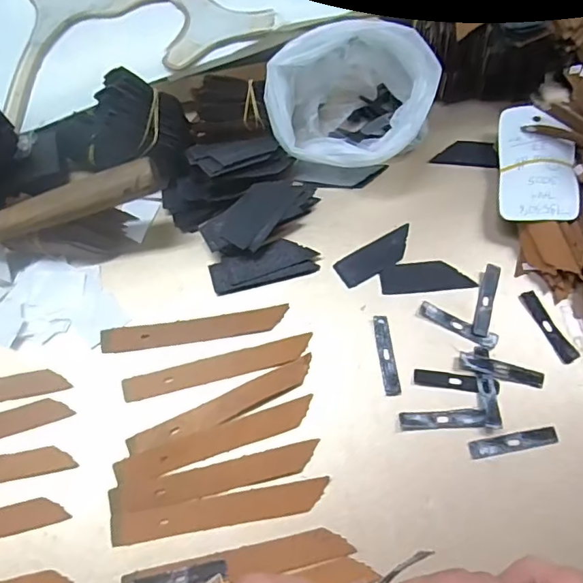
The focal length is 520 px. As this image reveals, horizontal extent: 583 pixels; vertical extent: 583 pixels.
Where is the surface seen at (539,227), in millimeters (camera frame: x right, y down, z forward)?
(172, -44, 359)

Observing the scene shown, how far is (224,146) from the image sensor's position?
38.8 centimetres

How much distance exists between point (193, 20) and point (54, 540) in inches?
15.32

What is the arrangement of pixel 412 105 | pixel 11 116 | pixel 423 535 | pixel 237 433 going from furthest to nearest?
pixel 11 116 > pixel 412 105 > pixel 237 433 > pixel 423 535

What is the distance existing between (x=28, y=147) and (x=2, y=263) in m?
0.097

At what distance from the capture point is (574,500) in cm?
30.0

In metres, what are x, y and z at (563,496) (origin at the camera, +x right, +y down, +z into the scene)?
(0.159, 0.119, 0.301)

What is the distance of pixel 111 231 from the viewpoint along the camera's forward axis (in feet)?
1.241

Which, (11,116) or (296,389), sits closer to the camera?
(296,389)

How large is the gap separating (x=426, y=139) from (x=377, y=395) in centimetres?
21.4

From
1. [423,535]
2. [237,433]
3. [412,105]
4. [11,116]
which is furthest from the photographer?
[11,116]

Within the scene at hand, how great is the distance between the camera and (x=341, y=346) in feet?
1.134

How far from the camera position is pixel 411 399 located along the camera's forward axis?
327 millimetres

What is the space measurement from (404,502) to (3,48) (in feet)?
1.531

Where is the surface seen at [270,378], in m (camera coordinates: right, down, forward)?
(-0.014, 0.057, 0.338)

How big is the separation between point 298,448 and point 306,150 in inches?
8.37

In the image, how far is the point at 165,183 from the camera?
40.2 cm

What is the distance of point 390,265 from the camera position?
0.371m

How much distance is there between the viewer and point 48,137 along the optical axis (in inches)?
15.87

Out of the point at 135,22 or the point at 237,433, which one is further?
the point at 135,22

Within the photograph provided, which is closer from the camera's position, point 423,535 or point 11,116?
point 423,535

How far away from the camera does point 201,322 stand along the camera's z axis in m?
0.357

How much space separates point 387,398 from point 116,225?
0.228 m
